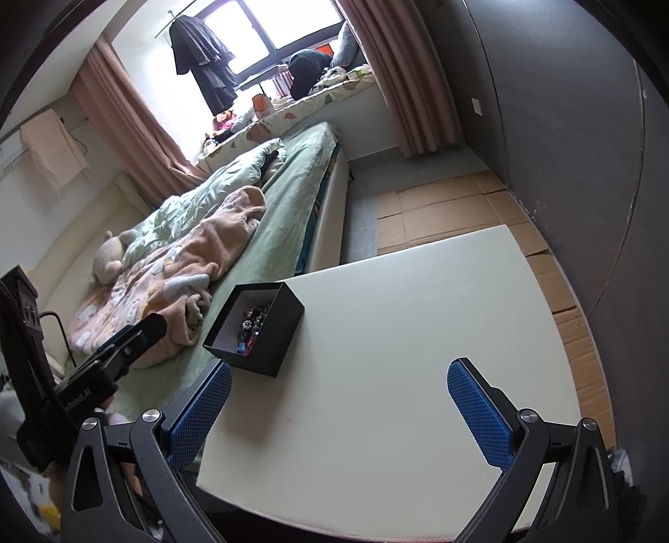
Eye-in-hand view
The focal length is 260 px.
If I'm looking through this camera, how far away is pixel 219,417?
30.1 centimetres
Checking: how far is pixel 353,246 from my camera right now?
117.0 centimetres
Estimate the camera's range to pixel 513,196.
92.6 centimetres
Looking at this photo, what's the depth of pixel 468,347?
23.4 centimetres
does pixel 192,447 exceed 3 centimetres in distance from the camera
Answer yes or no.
yes
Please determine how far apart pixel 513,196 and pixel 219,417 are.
129.4 centimetres
